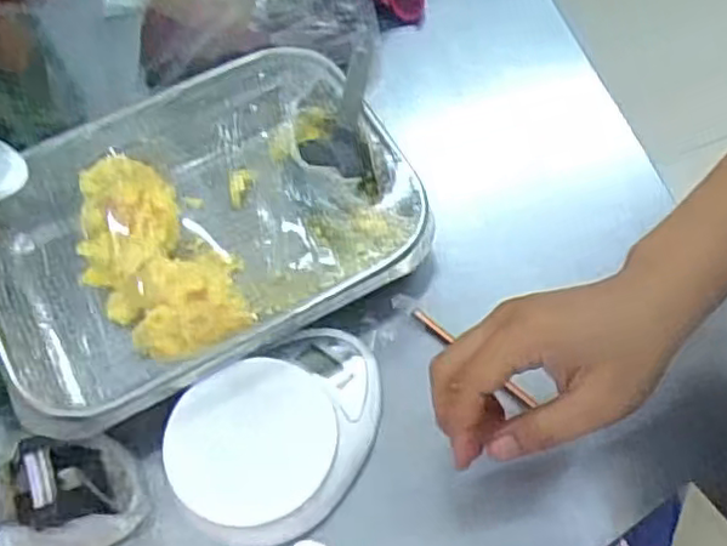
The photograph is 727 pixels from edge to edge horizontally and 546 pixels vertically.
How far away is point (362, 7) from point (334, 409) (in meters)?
0.331

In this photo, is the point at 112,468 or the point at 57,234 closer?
the point at 112,468

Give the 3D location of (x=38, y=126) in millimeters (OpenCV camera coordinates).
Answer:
(-298, -134, 735)

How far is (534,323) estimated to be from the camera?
0.381m

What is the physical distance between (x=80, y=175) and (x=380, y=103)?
253mm

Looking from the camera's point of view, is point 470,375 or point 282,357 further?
point 282,357

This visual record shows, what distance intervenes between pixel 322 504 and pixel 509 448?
0.146 metres

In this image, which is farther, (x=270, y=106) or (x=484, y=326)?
(x=270, y=106)

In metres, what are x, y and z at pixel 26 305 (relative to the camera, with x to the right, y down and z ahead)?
(-0.233, 0.023, 0.551)

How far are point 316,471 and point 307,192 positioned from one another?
0.608 feet

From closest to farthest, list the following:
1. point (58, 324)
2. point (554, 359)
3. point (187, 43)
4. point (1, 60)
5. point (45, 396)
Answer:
point (554, 359)
point (45, 396)
point (58, 324)
point (187, 43)
point (1, 60)

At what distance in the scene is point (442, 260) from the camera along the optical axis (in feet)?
2.794

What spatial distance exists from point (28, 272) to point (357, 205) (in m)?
0.244

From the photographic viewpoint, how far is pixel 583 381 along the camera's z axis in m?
0.371

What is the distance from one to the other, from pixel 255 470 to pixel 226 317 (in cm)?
10.2

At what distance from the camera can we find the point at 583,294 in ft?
1.290

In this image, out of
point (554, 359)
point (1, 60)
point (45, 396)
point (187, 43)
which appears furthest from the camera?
point (1, 60)

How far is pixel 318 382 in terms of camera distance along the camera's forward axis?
1.672 ft

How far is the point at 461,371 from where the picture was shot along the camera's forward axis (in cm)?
38.6

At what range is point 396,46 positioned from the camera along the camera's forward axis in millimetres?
655

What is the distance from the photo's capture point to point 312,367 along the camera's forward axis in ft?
1.716

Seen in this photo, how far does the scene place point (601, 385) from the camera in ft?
1.220

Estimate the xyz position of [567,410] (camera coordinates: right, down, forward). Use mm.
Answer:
(102, 69, 376)
